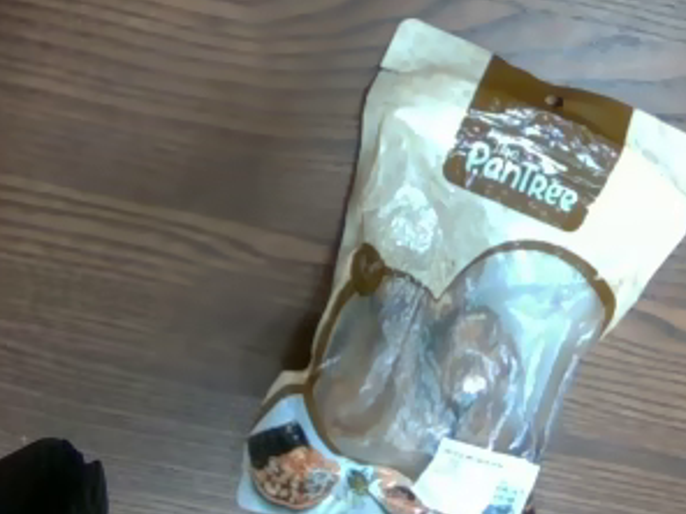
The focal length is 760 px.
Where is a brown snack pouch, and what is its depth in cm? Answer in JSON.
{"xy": [527, 184], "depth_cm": 33.3}
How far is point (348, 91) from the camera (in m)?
0.342
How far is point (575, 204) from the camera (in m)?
0.338
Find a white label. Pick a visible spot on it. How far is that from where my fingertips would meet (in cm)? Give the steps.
Where the fingertips would meet: at (447, 485), depth ≈ 9.5 cm
White label: at (476, 485), depth ≈ 32.7 cm
Ahead = object depth - fingertip depth = 32.7 - 9.5 = 23.2 cm
Right of the fingertips ≈ 1.0 cm
Down from the fingertips ≈ 8.2 cm
Total distance = √(ahead² + right² + down²) = √(23.2² + 1.0² + 8.2²) = 24.6 cm
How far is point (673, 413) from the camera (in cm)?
36.9
